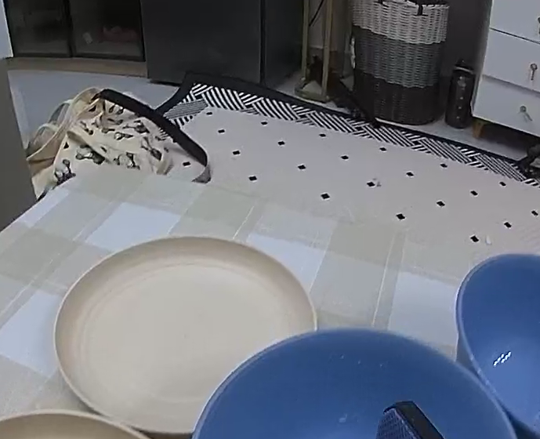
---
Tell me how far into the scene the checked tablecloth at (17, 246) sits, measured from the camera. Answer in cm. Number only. 43
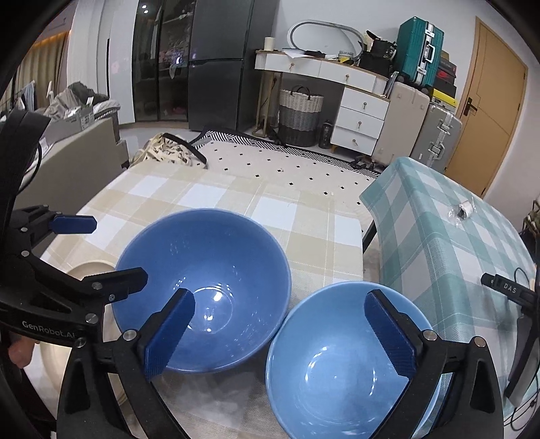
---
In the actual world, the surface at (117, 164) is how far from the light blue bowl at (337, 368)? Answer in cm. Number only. 78
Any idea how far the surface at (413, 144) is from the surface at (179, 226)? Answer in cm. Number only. 167
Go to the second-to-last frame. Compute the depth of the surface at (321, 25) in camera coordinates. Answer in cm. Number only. 182
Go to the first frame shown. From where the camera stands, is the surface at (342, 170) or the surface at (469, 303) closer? surface at (469, 303)
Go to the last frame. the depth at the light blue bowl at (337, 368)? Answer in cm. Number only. 17
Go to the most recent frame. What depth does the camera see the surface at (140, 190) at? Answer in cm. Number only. 37
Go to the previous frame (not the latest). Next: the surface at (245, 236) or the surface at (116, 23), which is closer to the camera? surface at (245, 236)
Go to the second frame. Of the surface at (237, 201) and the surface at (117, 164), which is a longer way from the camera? surface at (117, 164)
